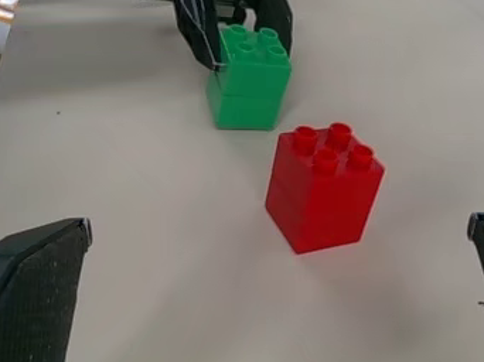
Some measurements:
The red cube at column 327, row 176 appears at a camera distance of 0.199 meters.
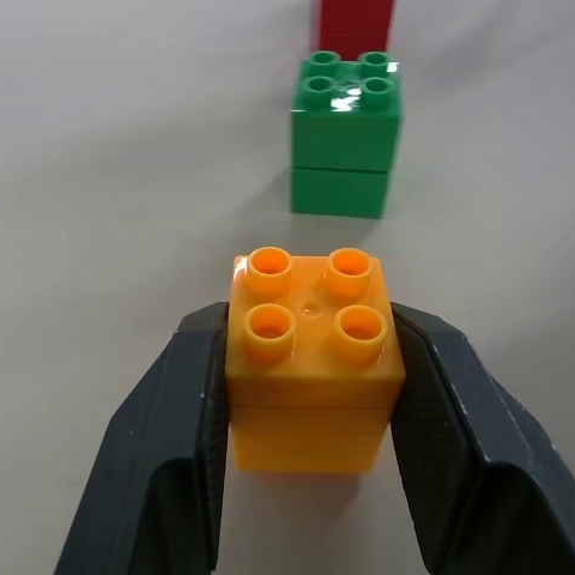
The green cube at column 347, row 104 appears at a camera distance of 0.139 meters.
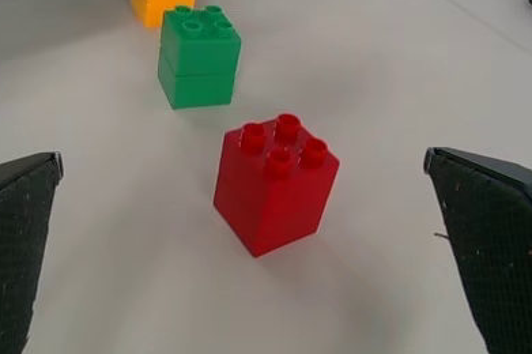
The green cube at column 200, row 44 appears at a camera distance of 0.249 meters.
